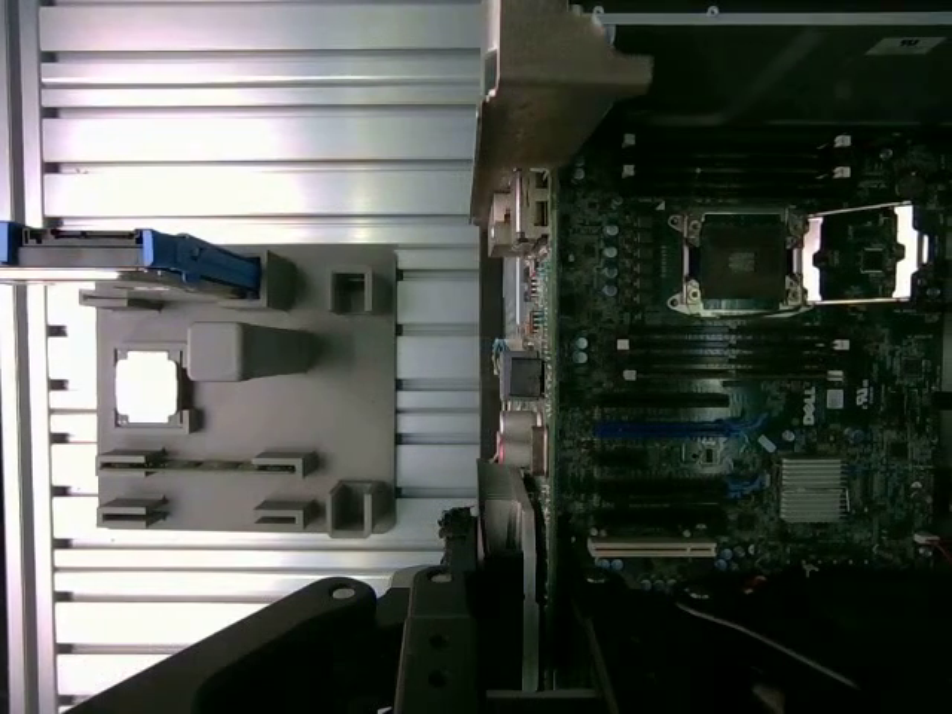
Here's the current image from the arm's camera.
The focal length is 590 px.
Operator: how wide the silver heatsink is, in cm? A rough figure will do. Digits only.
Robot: 4
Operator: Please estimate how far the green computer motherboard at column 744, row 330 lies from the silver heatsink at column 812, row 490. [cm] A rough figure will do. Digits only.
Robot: 12
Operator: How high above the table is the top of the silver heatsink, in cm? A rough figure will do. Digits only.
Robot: 2
